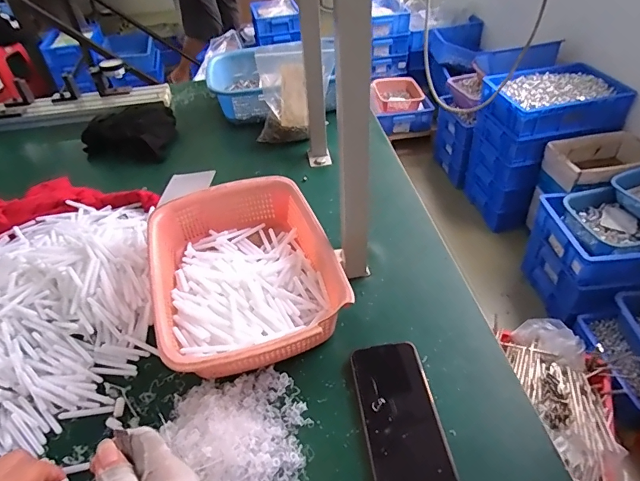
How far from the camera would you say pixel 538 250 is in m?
1.37

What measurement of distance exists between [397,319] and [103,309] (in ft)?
1.21

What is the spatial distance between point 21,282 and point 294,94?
522mm

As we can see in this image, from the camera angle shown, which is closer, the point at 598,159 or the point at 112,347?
the point at 112,347

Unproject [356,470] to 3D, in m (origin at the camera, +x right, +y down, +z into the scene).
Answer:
(0.034, 0.218, 0.410)

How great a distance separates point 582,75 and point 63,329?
1.69 metres

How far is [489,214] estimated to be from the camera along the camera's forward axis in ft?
5.34

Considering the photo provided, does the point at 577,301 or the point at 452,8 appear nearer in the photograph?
the point at 577,301

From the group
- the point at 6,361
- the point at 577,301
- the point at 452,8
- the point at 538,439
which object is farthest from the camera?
the point at 452,8

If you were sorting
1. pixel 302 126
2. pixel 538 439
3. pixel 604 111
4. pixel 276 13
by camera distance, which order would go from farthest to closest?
pixel 276 13
pixel 604 111
pixel 302 126
pixel 538 439

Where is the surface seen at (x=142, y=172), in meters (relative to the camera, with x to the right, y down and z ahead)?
(-0.354, -0.135, 0.864)

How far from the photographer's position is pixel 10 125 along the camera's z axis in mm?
953

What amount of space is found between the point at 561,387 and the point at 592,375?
3.90 inches

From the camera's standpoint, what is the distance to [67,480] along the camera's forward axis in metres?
0.41

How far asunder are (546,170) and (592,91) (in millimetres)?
287

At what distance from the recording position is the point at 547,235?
1323mm

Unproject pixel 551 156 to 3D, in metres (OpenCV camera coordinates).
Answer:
(0.744, -0.270, 1.387)

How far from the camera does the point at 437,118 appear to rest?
6.328 ft

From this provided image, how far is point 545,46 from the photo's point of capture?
5.170 feet

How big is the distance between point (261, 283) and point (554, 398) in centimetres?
83.5

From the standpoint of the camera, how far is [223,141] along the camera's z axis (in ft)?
2.93

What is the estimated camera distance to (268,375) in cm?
48.1

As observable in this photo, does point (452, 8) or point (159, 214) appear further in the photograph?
point (452, 8)
